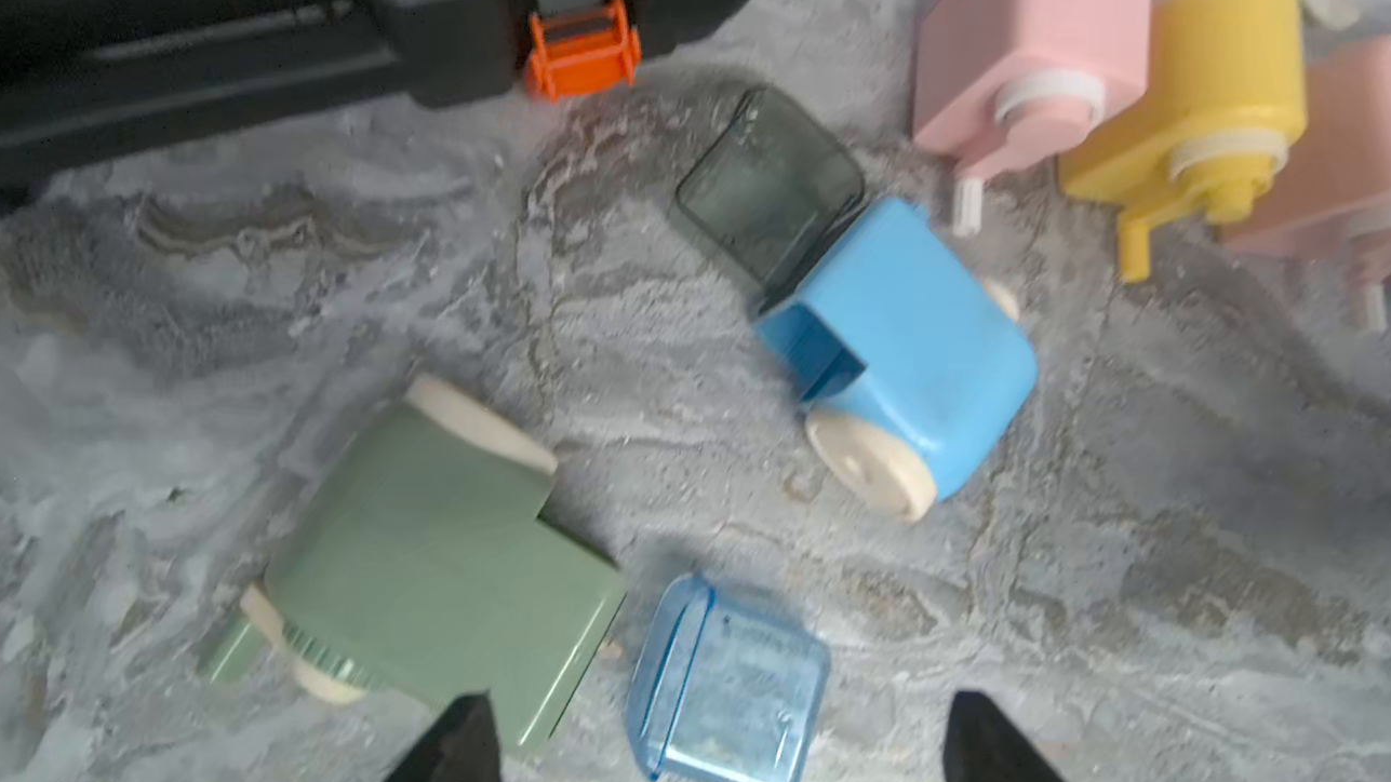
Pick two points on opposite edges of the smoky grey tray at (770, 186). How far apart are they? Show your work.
Real size ≈ 6.5 cm
Edge pixels: (718, 249), (824, 128)
Apparent size = √((824 − 718)² + (249 − 128)²) = 161 px
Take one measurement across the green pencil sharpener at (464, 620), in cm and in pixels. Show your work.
Real size ≈ 8.2 cm
Edge pixels: (304, 514), (573, 693)
Apparent size = √((573 − 304)² + (693 − 514)²) = 323 px
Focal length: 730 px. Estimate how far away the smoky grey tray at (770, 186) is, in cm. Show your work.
Depth = focal length × real size / apparent size = 730 × 6.5 / 161 = 29.5 cm
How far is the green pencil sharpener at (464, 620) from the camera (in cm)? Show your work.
Depth = focal length × real size / apparent size = 730 × 8.2 / 323 = 18.5 cm
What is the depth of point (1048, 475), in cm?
29.1
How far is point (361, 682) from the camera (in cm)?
18.9
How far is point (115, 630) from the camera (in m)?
0.213
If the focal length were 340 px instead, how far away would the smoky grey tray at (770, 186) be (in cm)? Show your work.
Depth = focal length × real size / apparent size = 340 × 6.5 / 161 = 13.7 cm
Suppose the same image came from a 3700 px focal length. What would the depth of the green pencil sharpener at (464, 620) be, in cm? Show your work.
Depth = focal length × real size / apparent size = 3700 × 8.2 / 323 = 93.9 cm
